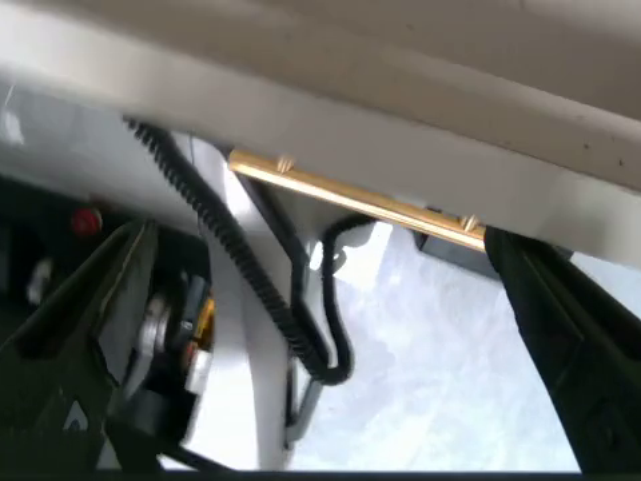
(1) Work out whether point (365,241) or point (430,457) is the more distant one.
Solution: point (430,457)
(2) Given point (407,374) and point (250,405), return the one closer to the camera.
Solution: point (250,405)
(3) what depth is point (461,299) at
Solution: approx. 77.9 cm
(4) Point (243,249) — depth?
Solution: approx. 43.5 cm
